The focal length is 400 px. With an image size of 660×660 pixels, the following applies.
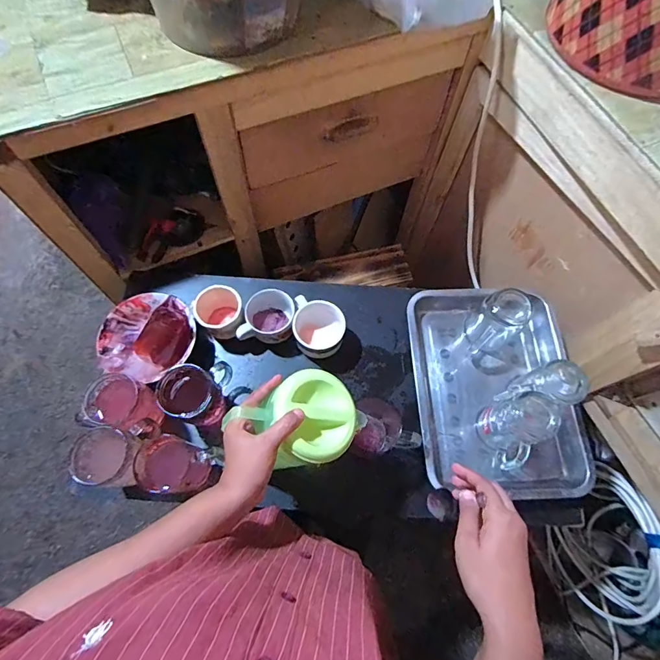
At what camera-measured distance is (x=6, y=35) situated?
0.579 meters

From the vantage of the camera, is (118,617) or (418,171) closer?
(118,617)

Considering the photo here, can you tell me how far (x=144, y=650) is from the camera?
0.764 ft

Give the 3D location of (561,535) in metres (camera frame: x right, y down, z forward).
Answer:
(0.572, 0.510, 1.001)

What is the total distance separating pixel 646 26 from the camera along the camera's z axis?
49.2 cm

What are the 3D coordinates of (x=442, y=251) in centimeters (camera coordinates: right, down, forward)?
(30.2, -21.2, 108.5)

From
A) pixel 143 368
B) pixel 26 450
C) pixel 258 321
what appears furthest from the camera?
pixel 26 450

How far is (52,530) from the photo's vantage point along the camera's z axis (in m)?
1.302

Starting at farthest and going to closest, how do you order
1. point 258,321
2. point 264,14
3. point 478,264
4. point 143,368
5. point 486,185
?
point 478,264 > point 486,185 > point 258,321 > point 143,368 > point 264,14

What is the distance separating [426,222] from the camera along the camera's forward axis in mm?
1071

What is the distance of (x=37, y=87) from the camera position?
54.4 centimetres

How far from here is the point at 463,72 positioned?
0.729m

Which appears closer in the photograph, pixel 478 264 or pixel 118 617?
pixel 118 617

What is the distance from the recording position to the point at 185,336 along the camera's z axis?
666mm

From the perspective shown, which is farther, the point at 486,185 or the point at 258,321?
the point at 486,185

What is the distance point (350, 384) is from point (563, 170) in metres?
0.488

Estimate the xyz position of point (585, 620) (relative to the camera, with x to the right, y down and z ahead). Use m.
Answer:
(0.667, 0.761, 1.058)

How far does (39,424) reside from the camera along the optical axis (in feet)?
4.845

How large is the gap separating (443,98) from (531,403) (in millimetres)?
589

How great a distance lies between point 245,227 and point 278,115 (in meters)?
0.248

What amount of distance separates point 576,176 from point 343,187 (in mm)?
467

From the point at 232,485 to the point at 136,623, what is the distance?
17.9 centimetres

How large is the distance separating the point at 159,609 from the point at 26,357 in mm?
1664
